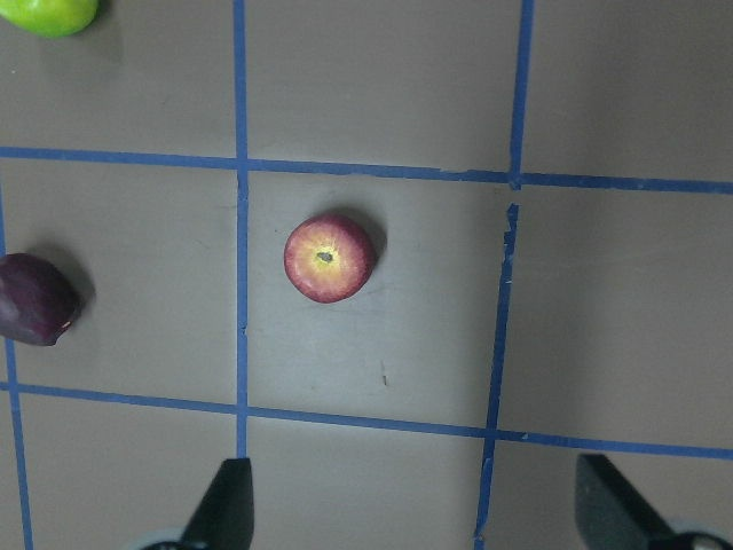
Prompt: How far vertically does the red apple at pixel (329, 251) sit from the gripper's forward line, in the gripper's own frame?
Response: 51 millimetres up

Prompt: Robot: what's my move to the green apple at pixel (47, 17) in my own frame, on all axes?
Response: 230 millimetres to the left, 208 millimetres up, 216 millimetres forward

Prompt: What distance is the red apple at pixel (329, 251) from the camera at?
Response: 368 millimetres

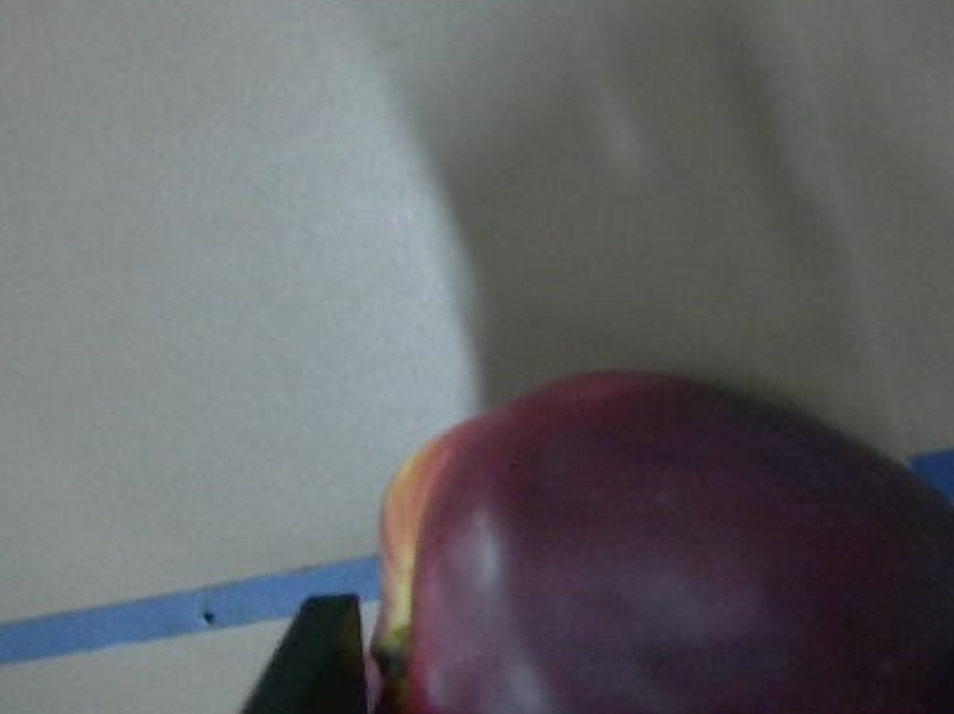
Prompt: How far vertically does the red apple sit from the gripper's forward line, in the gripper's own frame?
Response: 13 millimetres up

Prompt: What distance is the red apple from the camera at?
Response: 143 millimetres

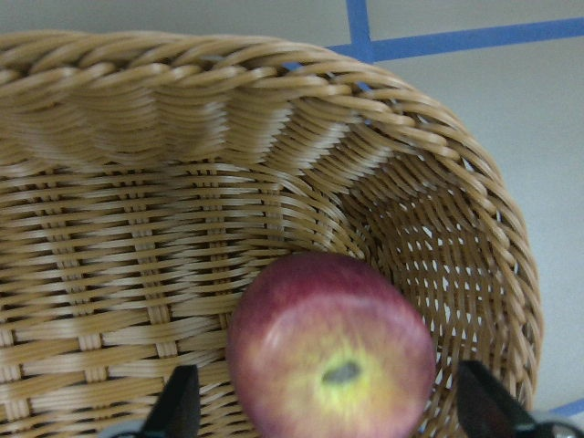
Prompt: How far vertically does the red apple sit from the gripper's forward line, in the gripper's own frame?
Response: 7 millimetres up

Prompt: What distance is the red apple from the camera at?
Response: 158 millimetres

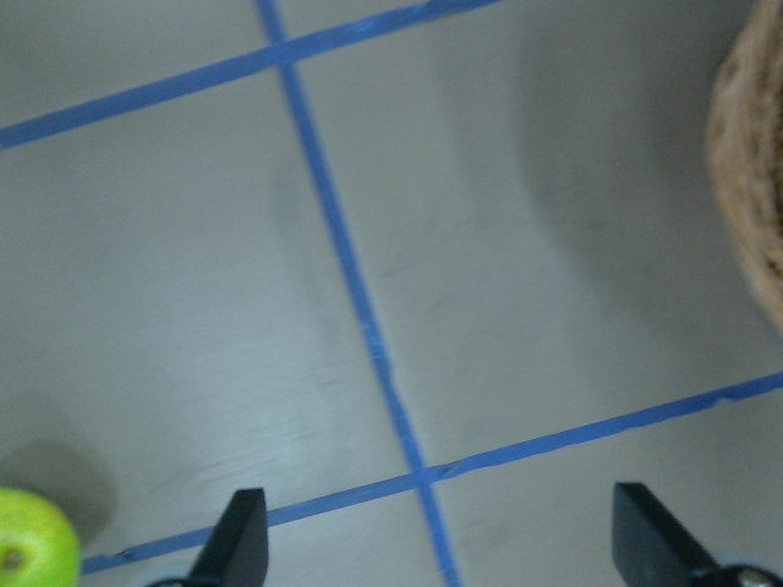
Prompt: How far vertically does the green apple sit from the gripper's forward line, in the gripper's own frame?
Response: 84 millimetres down

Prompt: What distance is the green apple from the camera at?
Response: 289 millimetres

